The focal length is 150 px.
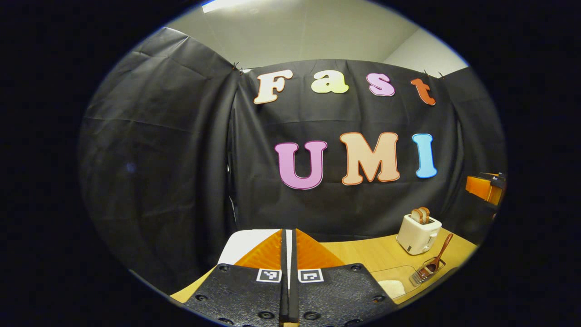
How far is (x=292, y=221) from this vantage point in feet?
2.537

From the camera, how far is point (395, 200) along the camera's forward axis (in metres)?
0.621

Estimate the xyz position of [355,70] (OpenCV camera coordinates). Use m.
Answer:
(0.423, -0.694, 0.668)

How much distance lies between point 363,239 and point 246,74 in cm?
157.1

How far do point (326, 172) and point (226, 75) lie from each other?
1.002m

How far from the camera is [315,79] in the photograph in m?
0.760

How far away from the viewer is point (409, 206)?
0.585 meters

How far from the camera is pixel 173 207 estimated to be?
42.9 centimetres

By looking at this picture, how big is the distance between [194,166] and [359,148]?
809mm

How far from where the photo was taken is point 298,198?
776 millimetres

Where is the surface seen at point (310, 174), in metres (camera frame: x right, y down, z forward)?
(0.111, 0.052, 0.757)

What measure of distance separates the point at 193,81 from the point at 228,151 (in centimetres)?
52.5

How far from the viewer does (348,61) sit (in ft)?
2.232

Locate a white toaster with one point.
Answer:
(417, 234)

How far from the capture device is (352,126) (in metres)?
0.686

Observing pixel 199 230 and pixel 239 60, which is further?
pixel 239 60

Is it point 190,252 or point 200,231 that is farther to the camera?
point 200,231

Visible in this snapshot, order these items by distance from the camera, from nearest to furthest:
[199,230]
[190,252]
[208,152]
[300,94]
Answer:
1. [190,252]
2. [199,230]
3. [208,152]
4. [300,94]

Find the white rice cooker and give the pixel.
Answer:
(245,243)
